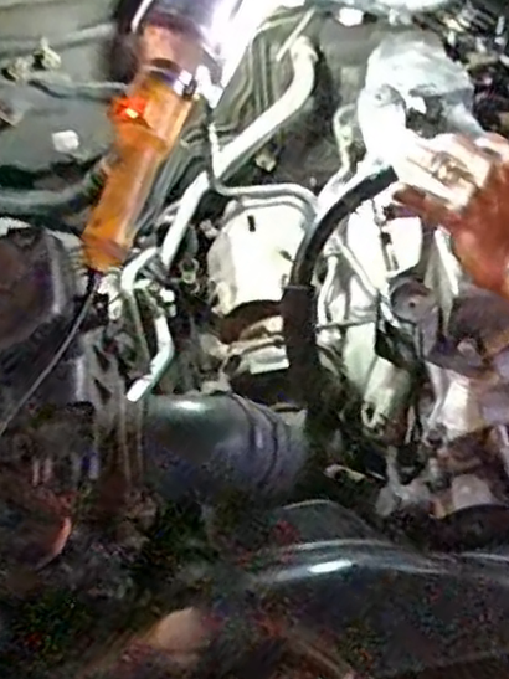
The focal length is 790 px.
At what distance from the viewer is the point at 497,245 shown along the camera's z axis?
54.2cm

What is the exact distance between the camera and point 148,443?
1.844 feet

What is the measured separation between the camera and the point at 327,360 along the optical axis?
2.528 ft

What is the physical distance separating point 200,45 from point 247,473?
34.8 centimetres

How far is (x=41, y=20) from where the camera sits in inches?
35.58

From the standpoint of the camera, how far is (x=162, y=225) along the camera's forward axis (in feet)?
3.342

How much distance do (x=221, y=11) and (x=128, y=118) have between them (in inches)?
4.68

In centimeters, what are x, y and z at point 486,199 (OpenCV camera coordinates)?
(16.5, -9.9, 54.8)

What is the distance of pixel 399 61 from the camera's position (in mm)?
813

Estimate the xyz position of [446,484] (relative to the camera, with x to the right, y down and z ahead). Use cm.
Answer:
(15.3, 11.6, 60.5)

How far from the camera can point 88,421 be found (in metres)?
0.556

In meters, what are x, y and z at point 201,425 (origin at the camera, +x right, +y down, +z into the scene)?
(-0.036, 0.063, 0.577)

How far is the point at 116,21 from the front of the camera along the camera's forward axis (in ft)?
2.973

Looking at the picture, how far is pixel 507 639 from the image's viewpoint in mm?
482
